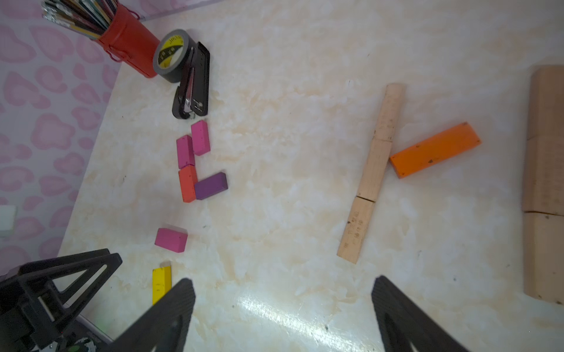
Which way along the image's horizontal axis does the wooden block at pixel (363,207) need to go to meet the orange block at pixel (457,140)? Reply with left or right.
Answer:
right
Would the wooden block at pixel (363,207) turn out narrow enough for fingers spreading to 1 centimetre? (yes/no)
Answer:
No
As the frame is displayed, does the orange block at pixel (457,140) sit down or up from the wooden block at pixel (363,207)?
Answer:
up
